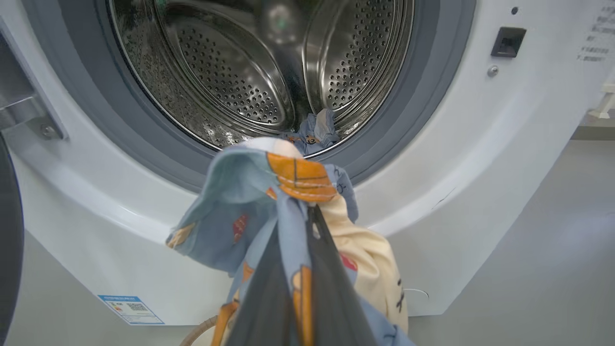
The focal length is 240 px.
How much distance lies between the drum @ (230, 71) and the washing machine @ (480, 167), point to point?
(1) 18.9 inches
(2) 6.2 inches
(3) 10.8 inches
(1)
Which is closer to the camera if you compare the drum @ (230, 71) and the washing machine @ (480, 167)?
(1) the drum
(2) the washing machine
(2)
Is the surface at (166, 176) at a shallower depth than the surface at (452, 312)?
(1) Yes
(2) No
(1)
